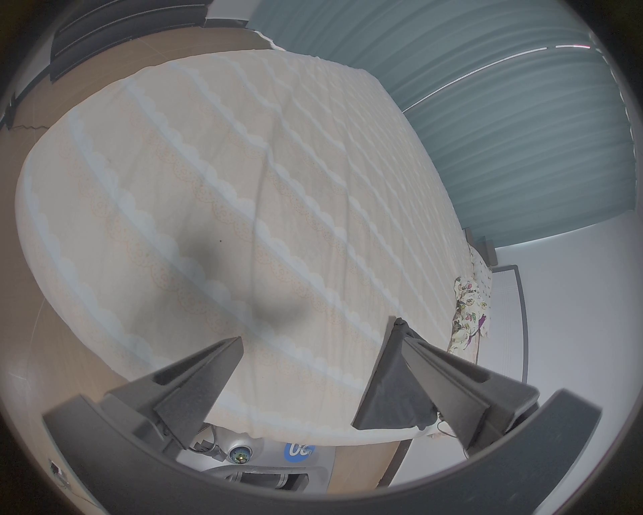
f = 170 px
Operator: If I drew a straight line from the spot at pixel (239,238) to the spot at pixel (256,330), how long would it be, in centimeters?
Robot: approximately 8.5 cm
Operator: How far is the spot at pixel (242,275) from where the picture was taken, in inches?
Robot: approximately 5.8 in
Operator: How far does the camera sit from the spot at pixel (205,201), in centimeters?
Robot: approximately 13.5 cm
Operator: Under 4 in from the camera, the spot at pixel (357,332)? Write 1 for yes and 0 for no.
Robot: 0
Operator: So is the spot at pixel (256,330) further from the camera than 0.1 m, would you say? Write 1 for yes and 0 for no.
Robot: 1
